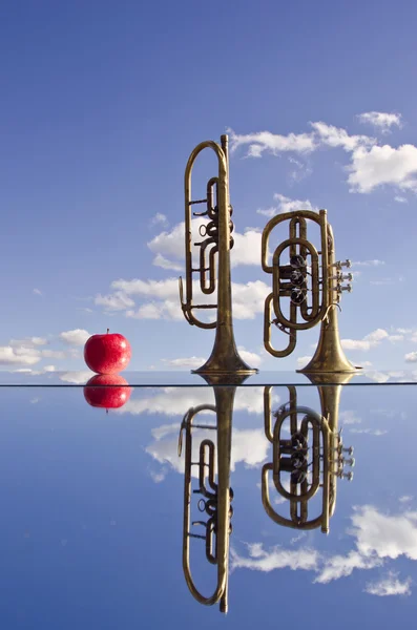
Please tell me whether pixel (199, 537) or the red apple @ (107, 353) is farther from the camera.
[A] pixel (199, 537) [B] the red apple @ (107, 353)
[B] the red apple @ (107, 353)
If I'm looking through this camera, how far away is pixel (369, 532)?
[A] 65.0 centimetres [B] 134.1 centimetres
[A] 65.0 centimetres
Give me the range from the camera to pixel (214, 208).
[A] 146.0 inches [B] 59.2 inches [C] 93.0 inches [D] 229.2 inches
[B] 59.2 inches
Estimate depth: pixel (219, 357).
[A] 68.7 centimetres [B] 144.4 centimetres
[B] 144.4 centimetres
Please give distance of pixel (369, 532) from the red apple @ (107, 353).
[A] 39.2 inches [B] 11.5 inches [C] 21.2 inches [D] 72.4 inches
[A] 39.2 inches
